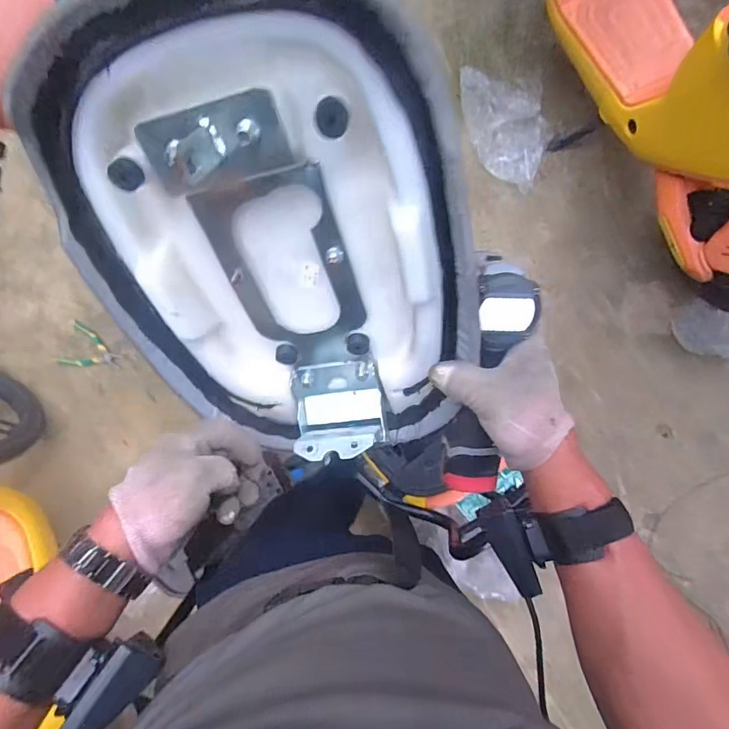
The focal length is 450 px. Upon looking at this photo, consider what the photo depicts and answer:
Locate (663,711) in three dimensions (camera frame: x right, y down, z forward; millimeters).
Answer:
(177, 205, 265)

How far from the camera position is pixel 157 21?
0.236 meters

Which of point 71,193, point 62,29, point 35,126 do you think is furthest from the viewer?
point 71,193

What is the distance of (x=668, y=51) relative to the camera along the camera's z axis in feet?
3.762

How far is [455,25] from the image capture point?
1375 mm

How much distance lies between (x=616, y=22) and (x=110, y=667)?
1.611 m

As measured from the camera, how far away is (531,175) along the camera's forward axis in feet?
4.519

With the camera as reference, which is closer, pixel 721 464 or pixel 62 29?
pixel 62 29

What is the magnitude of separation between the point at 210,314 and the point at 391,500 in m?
0.467

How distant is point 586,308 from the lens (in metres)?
1.370

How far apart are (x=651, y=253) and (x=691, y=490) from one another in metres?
0.710

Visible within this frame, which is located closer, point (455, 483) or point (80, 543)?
point (80, 543)

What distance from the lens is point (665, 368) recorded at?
4.379ft

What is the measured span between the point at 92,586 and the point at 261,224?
270 millimetres

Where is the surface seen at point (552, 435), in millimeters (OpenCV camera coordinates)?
(138, 52, 329)

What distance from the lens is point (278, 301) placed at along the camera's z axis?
1.222ft

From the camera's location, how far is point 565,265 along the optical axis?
53.29 inches

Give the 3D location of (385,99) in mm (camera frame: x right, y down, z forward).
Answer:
(11, -147, 249)

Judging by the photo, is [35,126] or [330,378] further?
[330,378]

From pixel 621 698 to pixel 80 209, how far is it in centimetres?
48.3

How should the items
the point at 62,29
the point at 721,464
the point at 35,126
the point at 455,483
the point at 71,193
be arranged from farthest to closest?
the point at 721,464 > the point at 455,483 > the point at 71,193 > the point at 35,126 > the point at 62,29

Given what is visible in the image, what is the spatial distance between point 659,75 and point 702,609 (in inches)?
54.40

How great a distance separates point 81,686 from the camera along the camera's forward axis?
279 millimetres
